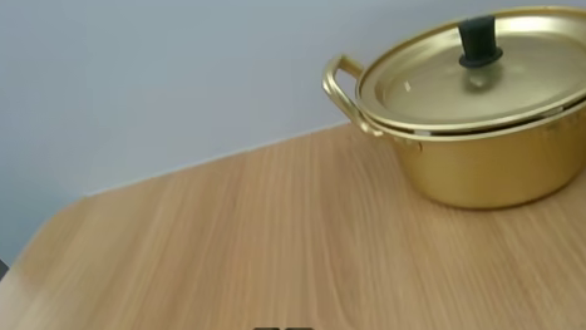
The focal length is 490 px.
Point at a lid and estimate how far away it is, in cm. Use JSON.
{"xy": [526, 63], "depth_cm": 29.6}
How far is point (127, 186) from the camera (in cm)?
50.7
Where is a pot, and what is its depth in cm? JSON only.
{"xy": [491, 127], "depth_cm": 26.1}
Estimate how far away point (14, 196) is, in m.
0.51
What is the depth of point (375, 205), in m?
0.36
